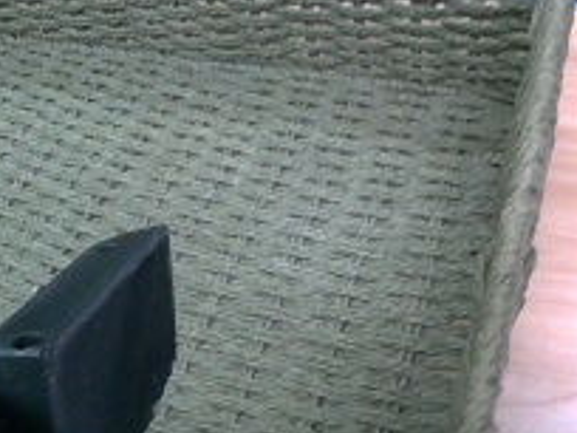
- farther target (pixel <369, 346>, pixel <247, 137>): Pixel <247, 137>.
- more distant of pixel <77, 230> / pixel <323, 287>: Pixel <77, 230>.
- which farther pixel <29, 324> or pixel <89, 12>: Pixel <89, 12>.
